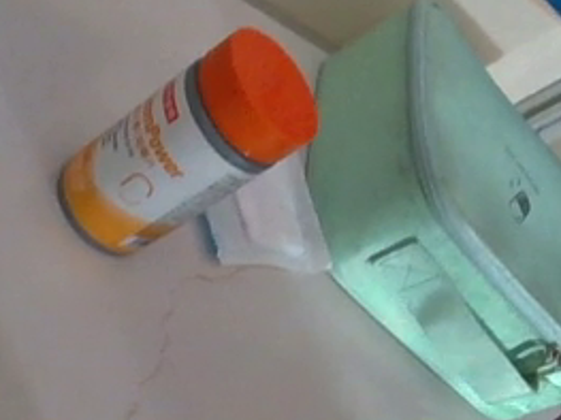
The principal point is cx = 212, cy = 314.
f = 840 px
**I need the 3D location of the orange-capped jar in the camera's coordinate frame (x right, y down, z forward). What is it in millimetres?**
(9, -75, 310)

